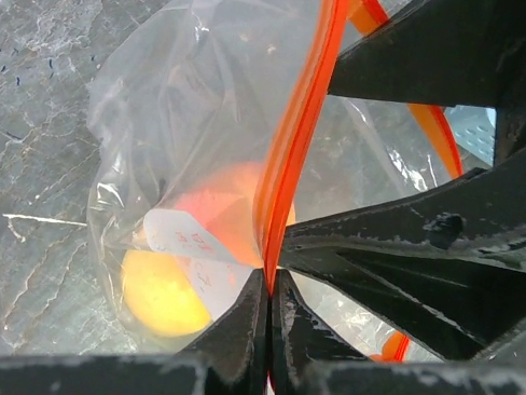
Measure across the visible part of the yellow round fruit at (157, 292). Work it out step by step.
True size ≈ 7.9 cm
Endpoints: (131, 250), (183, 334)
Size in pixels = sqrt((183 - 131)^2 + (334 - 250)^2) = 99 px
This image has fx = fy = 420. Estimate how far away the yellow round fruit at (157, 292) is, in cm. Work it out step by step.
Distance from the camera = focal length * true size / size in pixels = 420 * 7.9 / 99 = 33.5 cm
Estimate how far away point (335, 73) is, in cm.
18.6
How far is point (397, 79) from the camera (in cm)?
18.0
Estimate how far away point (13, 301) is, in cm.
32.1
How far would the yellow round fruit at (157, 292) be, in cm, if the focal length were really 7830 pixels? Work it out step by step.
Distance from the camera = focal length * true size / size in pixels = 7830 * 7.9 / 99 = 624.8 cm
